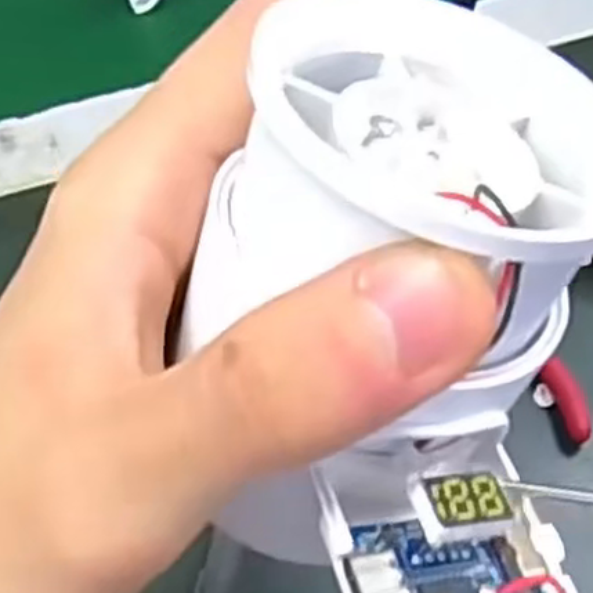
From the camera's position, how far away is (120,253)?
150 millimetres

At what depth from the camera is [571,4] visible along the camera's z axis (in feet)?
1.487

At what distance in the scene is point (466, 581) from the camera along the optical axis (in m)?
0.141

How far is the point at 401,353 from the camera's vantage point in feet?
0.384

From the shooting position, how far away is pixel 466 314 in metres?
0.116

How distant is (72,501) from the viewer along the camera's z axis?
12.7 centimetres

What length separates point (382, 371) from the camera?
0.117 m

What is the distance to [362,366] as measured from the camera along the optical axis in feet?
0.383

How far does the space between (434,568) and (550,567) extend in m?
0.017

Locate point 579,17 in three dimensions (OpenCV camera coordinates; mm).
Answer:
(130, -127, 448)

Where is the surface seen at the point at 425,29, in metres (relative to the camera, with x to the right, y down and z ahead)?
(0.021, -0.042, 0.157)

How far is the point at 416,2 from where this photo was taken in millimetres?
157

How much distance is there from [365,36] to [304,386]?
0.215 ft

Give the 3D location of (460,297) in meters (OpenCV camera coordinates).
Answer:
(0.020, 0.000, 0.116)
